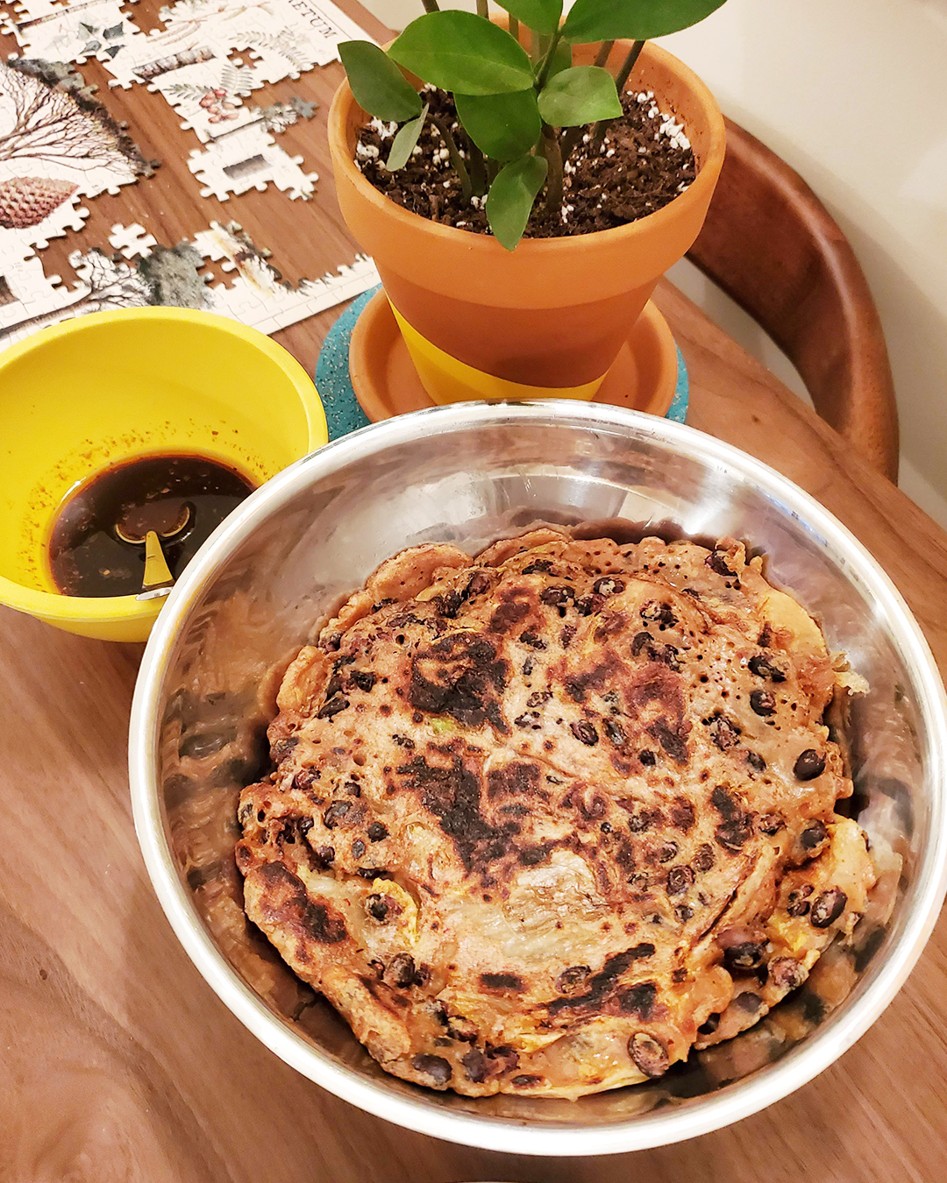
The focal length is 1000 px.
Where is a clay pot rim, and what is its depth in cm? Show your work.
Location: (541, 243)
Edges: (360, 193), (722, 161)
Size in pixels = sqrt((722 - 360)^2 + (193 - 161)^2) = 363 px
True size: about 14.1 cm
Distance = focal length * true size / size in pixels = 1000 * 14.1 / 363 = 38.8 cm
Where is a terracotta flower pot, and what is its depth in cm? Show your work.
Location: (531, 280)
Edges: (396, 316), (713, 188)
Size in pixels = sqrt((713 - 396)^2 + (316 - 188)^2) = 342 px
True size: about 13.7 cm
Distance = focal length * true size / size in pixels = 1000 * 13.7 / 342 = 40.1 cm
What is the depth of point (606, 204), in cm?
40.8
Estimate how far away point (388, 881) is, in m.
0.37
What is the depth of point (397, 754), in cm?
38.9
